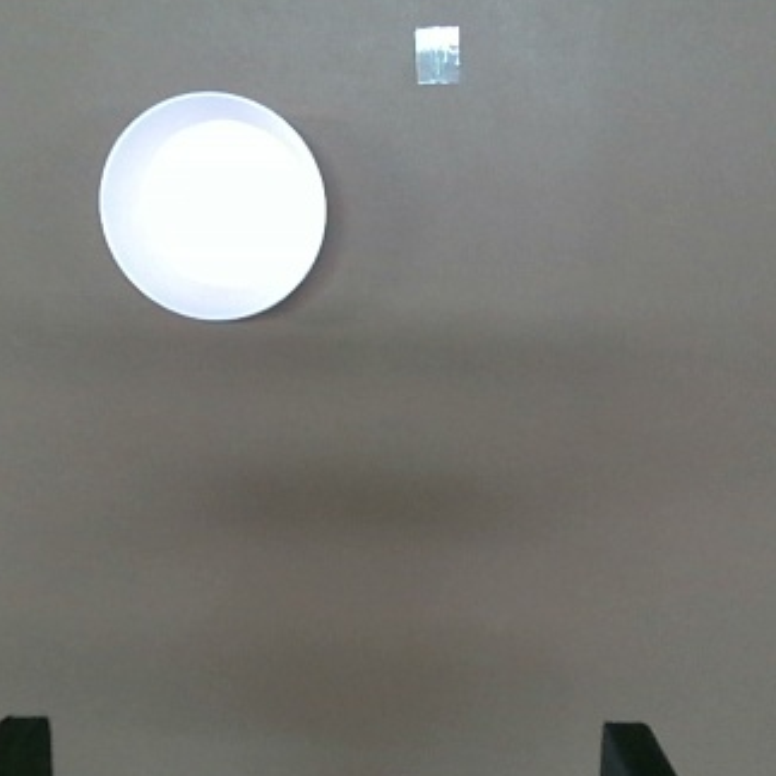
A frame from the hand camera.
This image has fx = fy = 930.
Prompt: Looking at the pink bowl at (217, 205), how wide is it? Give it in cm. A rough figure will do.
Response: Close to 13 cm.

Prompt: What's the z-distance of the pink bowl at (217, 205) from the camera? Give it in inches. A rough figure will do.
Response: About 21 in from the camera.

